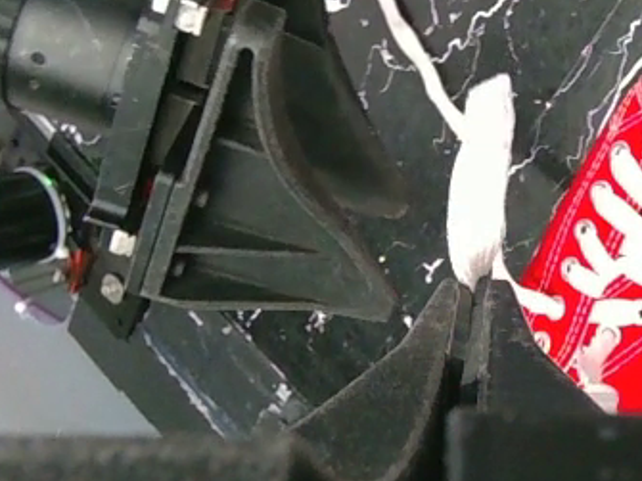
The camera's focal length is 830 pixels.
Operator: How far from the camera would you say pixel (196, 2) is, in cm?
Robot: Depth: 22.9 cm.
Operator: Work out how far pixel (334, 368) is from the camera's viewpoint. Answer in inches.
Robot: About 18.9 in.
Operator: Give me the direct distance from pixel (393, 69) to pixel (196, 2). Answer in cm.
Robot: Roughly 18.6 cm in a straight line.
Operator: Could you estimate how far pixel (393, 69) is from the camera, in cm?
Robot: Depth: 40.1 cm.
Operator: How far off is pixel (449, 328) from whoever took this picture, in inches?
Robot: About 4.5 in from the camera.
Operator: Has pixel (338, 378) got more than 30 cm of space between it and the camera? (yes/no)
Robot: yes
